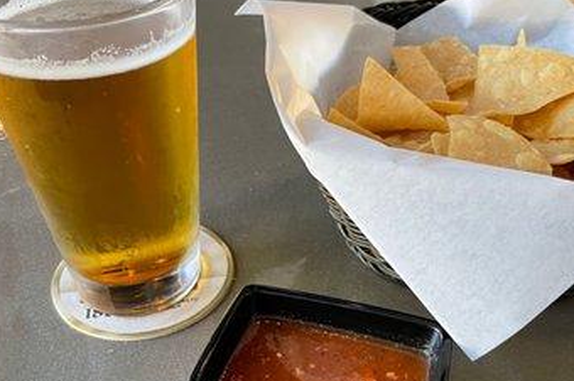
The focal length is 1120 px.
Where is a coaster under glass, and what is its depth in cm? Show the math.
Pixel: (152, 319)
Edge pixels: (64, 321), (232, 279)
Size in pixels = sqrt((232 - 64)**2 + (321 - 279)**2) = 173 px
Physical size ~ 8.1 cm
Distance = focal length * physical size / size in pixels = 1120 * 8.1 / 173 = 52.4 cm
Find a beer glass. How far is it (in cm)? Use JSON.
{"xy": [98, 107], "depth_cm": 45.4}
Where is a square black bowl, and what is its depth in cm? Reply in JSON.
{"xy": [330, 319], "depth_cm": 48.7}
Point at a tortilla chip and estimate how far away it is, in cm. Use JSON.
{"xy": [529, 78], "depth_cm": 56.7}
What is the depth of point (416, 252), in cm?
47.8
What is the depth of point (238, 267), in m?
0.55
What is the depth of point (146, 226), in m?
0.50
